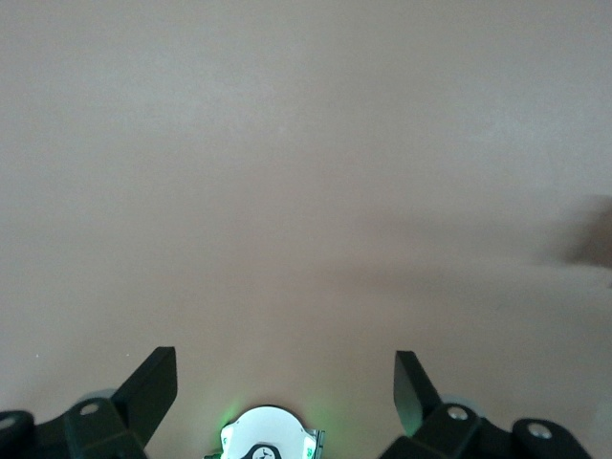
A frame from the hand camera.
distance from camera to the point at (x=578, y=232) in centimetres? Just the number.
60
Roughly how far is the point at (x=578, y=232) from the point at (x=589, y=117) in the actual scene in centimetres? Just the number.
18
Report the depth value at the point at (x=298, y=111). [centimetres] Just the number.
58
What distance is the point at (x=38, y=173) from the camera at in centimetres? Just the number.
62
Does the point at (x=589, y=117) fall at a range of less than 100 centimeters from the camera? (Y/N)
Y
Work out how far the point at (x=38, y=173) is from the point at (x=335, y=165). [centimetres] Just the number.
50
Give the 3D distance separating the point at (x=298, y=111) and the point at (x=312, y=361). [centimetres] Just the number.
44
